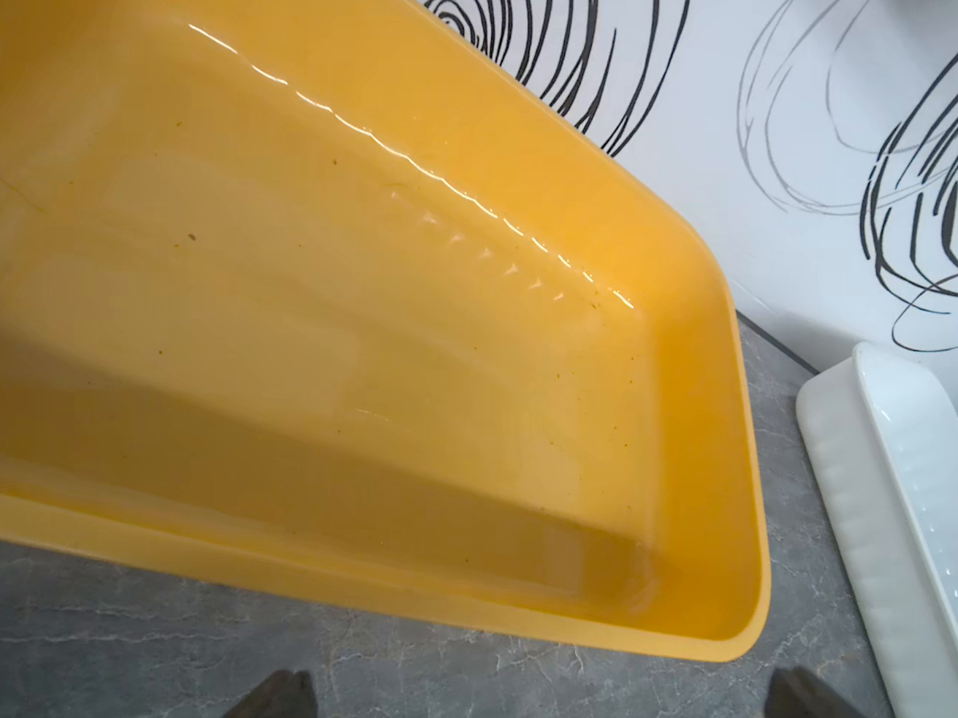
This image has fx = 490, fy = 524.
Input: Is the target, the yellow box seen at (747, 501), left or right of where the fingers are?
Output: right
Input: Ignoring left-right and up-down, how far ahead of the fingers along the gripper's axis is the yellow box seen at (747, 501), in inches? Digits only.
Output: 5.5
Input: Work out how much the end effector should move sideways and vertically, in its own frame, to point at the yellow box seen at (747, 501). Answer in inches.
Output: right 4.2; down 2.4
